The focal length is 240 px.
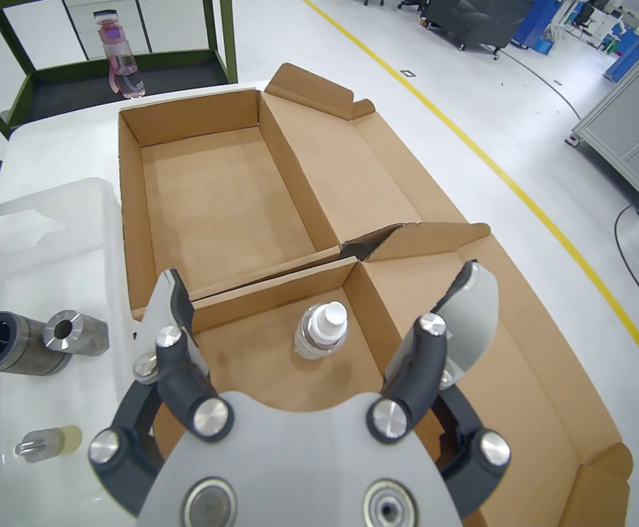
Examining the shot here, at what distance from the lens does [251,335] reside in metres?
0.272

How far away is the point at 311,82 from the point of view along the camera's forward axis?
409mm

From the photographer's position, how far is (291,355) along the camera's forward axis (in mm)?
267

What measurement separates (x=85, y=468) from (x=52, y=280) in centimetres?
21.8

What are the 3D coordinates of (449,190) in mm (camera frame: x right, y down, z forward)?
(778, -359, 1315)

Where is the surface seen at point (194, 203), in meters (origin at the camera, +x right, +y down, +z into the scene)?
(-0.172, -0.074, 0.348)

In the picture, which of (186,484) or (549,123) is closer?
(186,484)

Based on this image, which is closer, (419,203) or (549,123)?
(419,203)

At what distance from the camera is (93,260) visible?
296 mm

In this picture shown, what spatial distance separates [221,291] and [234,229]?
129mm

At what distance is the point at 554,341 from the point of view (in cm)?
29.4

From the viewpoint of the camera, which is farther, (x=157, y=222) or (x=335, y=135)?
(x=335, y=135)

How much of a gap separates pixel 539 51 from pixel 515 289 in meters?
5.707

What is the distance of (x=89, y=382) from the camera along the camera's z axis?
0.774ft

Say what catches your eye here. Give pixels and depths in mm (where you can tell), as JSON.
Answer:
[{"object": "small capped bottle", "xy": [322, 332], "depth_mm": 167}, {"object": "small pin", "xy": [47, 441]}, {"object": "dark bearing", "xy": [20, 345]}, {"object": "metal bushing", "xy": [75, 334], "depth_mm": 210}]

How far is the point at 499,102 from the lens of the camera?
6.677 ft

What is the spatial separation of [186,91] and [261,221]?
0.366 metres

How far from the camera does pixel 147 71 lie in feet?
2.727
